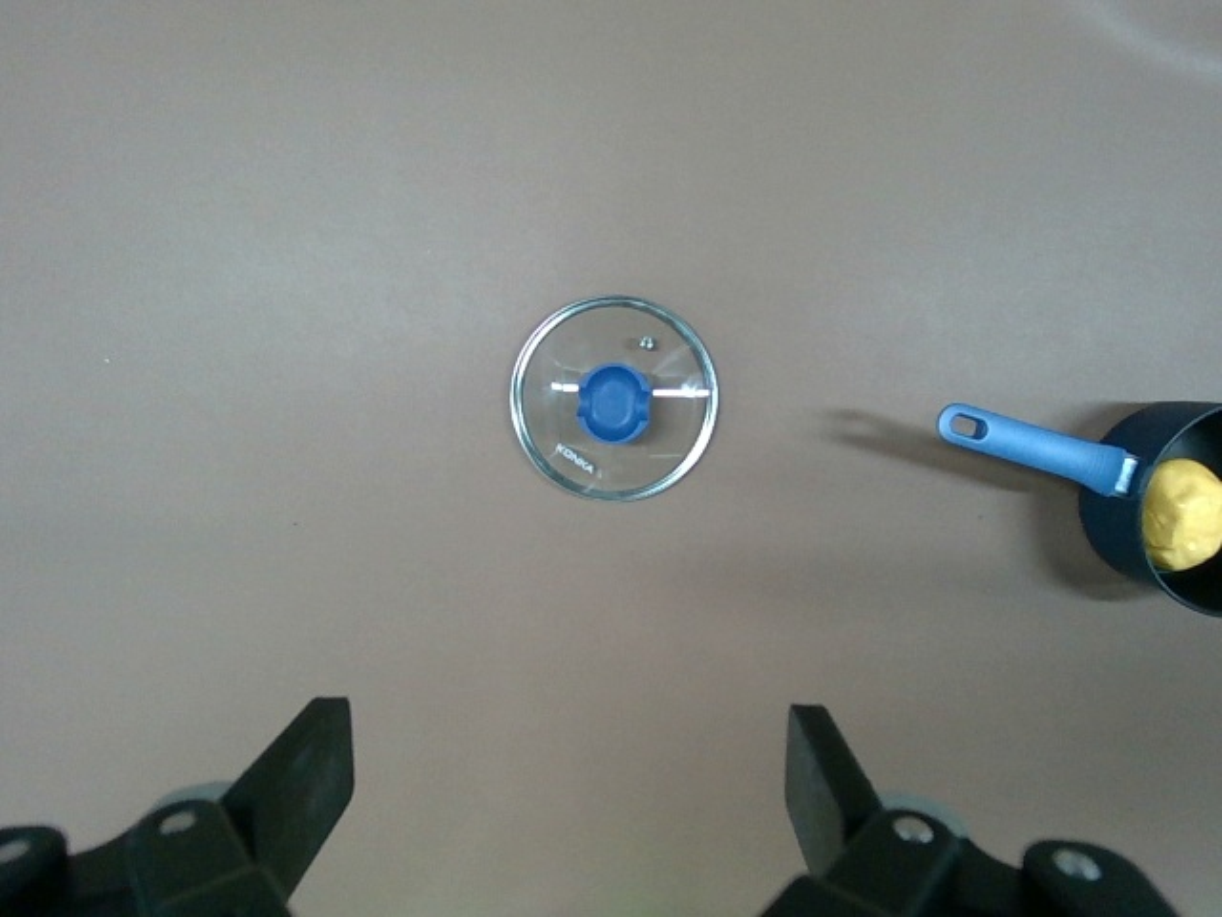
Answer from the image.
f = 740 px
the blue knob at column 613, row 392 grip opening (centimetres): 5
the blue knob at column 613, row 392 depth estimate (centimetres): 57
